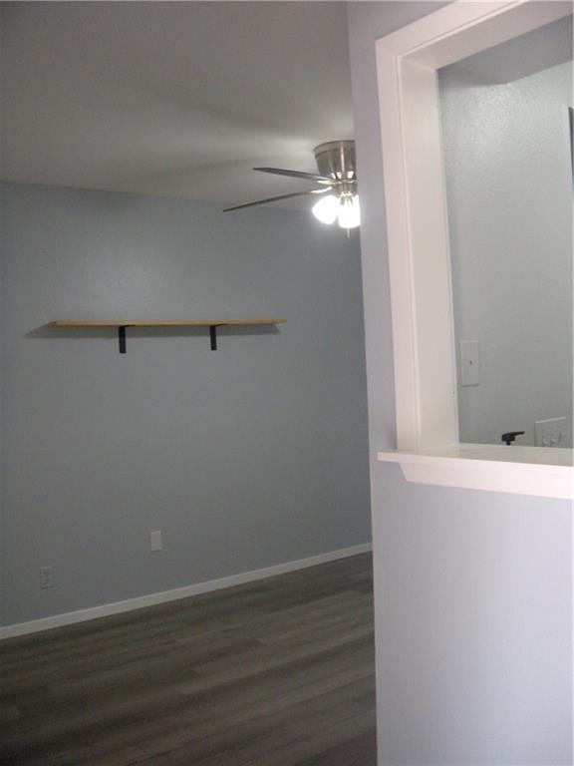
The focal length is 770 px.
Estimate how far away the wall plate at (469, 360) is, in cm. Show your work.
Opposite edges: (469, 339), (470, 387)
Actual size: about 12.0 cm
Size in the image = sqrt((470 - 469)^2 + (387 - 339)^2) = 48 px
Depth = focal length * actual size / size in the image = 770 * 12.0 / 48 = 192.5 cm
